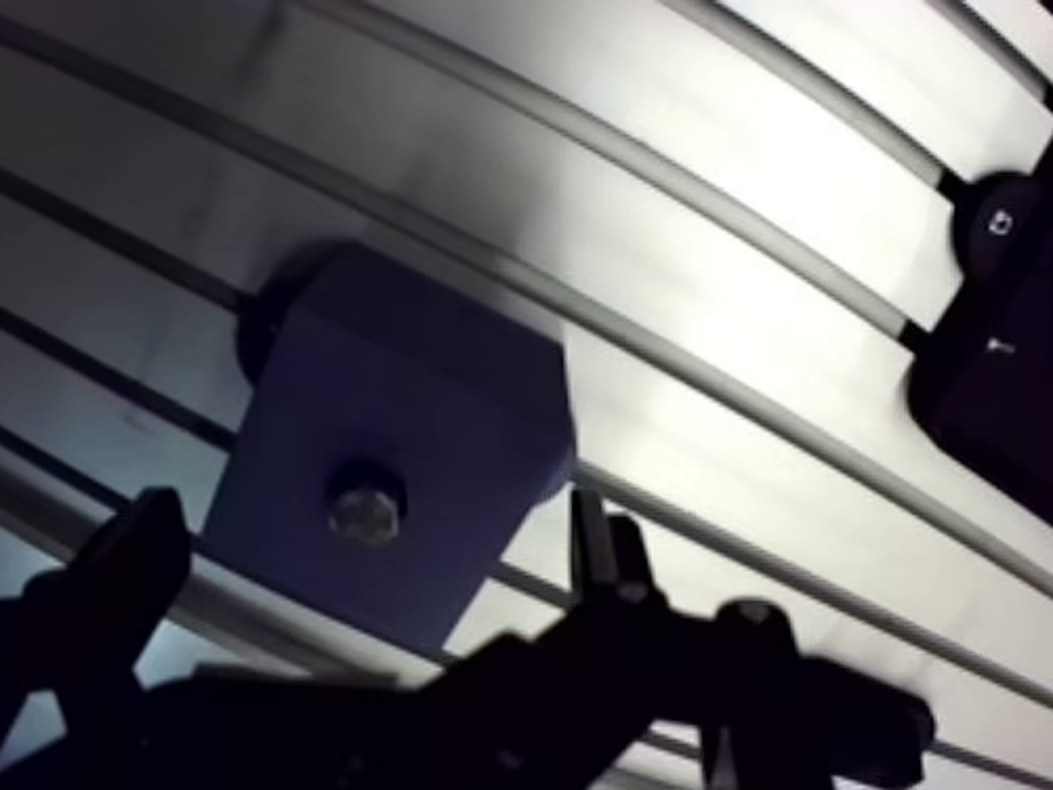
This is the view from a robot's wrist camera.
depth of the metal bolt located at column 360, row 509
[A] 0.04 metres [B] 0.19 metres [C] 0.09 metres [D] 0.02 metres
B
